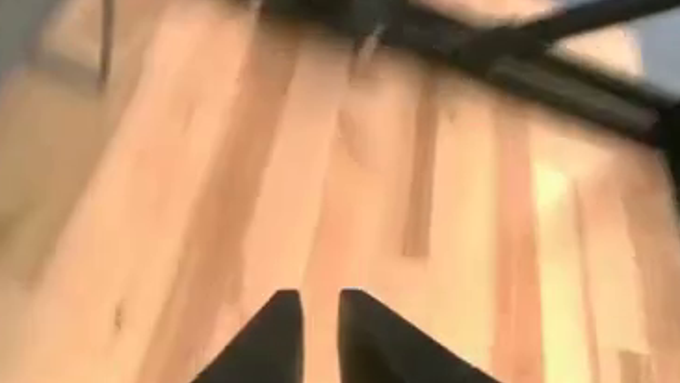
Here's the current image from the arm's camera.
Estimate depth: pixel x=121, y=188.
Close to 0.390 m.
What's the distance from my viewpoint to pixel x=99, y=320?
That's 0.335 m.
What distance separates pixel x=593, y=147 from the camera?
Approximately 0.587 m.
Ranking pixel x=470, y=52 and pixel x=173, y=354 by distance from the camera, which comes out farther?
Pixel x=470, y=52 is further.
How far away does pixel x=673, y=179 sit from the point where this was shot?
About 0.599 m from the camera.
What's the distance from my viewpoint to pixel x=625, y=166?
Approximately 0.585 m.
I want to know how far pixel x=121, y=188 is from pixel x=673, y=179.
~0.502 m
